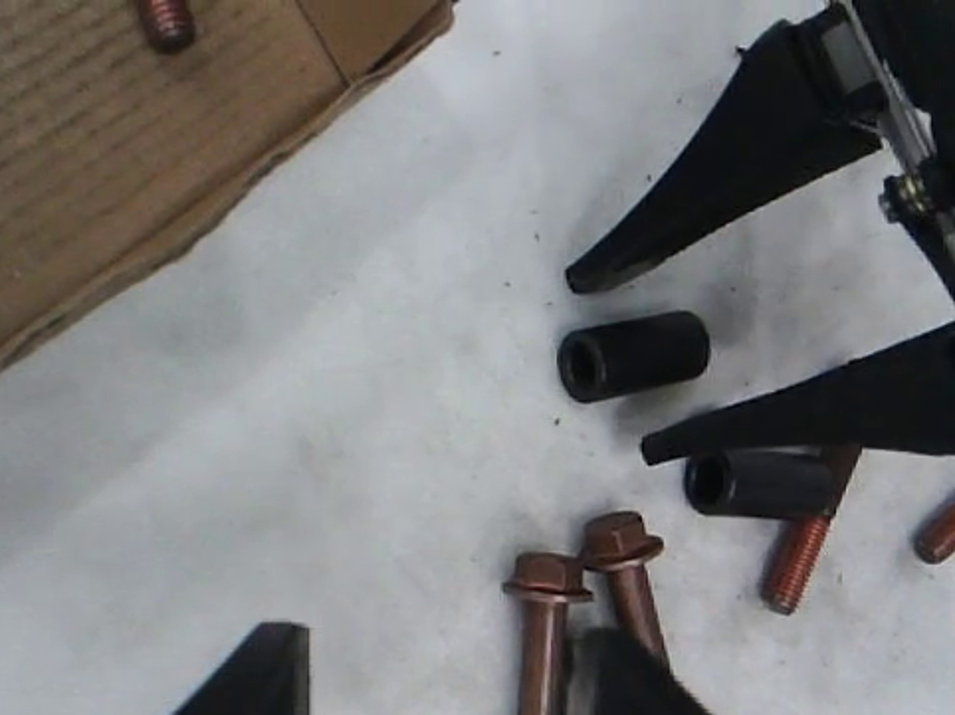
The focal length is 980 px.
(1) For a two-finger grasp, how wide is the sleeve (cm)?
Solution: 1.7 cm
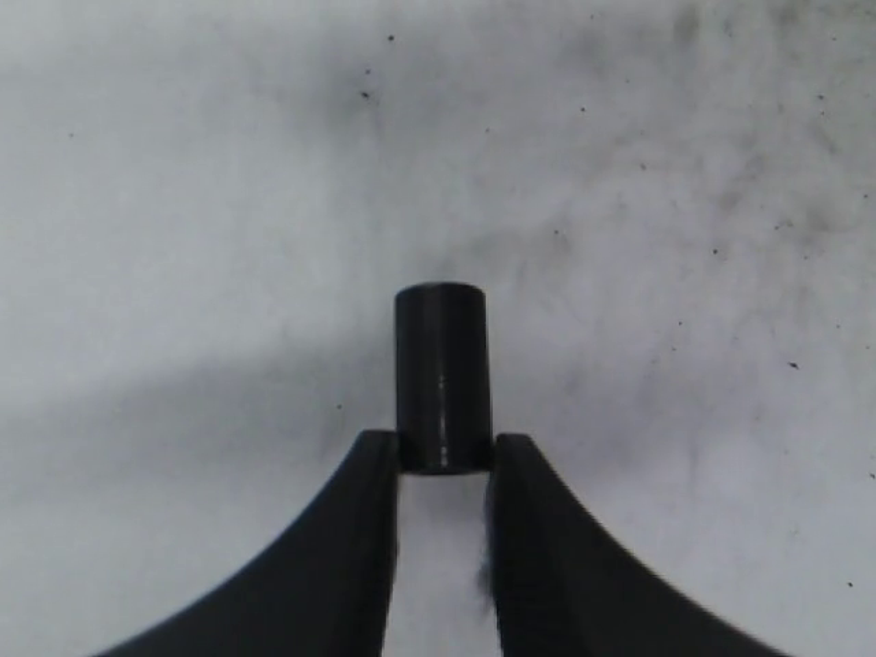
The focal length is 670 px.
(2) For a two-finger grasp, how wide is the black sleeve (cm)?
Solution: 1.7 cm
